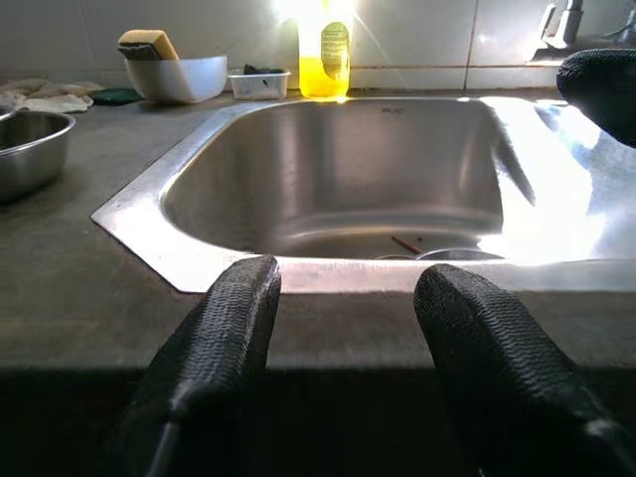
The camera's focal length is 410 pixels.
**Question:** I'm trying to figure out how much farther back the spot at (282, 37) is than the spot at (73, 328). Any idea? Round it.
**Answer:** 46 centimeters

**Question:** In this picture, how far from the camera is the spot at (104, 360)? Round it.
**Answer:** 12 centimeters

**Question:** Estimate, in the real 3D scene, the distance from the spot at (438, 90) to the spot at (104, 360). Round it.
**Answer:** 61 centimeters

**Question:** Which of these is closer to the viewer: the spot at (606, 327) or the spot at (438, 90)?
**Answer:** the spot at (606, 327)

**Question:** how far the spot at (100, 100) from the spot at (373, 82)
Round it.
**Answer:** 39 centimeters

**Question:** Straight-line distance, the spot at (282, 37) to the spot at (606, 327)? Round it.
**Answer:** 58 centimeters

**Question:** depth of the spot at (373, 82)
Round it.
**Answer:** 62 centimeters

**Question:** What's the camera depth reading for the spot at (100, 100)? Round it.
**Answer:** 54 centimeters

